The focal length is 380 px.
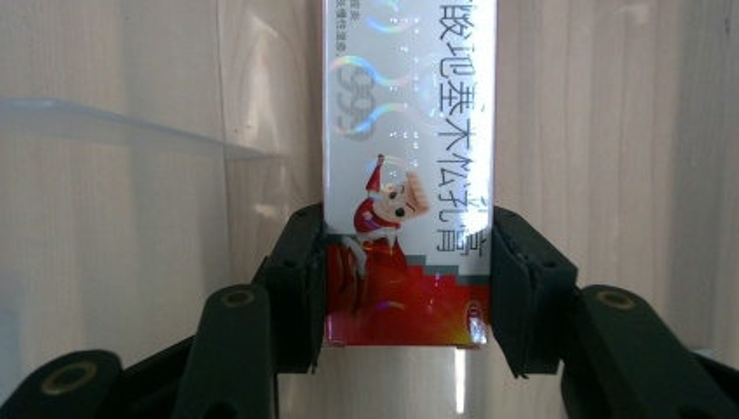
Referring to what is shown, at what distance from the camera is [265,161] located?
135 mm

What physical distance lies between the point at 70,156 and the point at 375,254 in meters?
0.123

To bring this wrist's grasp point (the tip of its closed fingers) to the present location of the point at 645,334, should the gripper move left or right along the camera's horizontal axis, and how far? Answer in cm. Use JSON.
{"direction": "right", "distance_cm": 3.5}

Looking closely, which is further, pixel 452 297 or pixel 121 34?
pixel 121 34

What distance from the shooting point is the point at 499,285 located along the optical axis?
0.278 feet

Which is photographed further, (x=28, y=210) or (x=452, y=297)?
(x=28, y=210)

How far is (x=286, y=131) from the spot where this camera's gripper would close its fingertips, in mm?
55

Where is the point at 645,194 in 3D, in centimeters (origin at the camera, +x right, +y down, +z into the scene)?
(9.9, -0.5, 13.4)

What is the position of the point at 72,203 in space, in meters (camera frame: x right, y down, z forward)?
(-0.109, -0.002, 0.138)

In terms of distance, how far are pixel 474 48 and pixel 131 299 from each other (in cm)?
14.4

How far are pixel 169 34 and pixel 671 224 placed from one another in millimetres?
190

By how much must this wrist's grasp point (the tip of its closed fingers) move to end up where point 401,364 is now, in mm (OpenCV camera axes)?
(3, 51, 28)

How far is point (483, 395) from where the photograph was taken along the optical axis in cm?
14.2

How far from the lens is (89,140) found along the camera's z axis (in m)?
0.135

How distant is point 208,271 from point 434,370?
9.2cm

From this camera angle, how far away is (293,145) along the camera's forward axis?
135 millimetres

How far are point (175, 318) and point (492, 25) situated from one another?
0.465 feet

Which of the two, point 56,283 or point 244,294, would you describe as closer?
point 244,294

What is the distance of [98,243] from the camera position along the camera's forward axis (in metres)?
0.139

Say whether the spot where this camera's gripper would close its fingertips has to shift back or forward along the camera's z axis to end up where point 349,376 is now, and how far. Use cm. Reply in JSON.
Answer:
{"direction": "forward", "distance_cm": 2.9}

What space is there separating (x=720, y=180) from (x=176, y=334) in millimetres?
205

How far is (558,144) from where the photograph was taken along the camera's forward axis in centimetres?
13.2

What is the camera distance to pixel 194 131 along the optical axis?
0.135 metres

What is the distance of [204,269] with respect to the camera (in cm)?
14.0

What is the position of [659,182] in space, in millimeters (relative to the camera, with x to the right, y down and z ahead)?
(103, -9, 133)
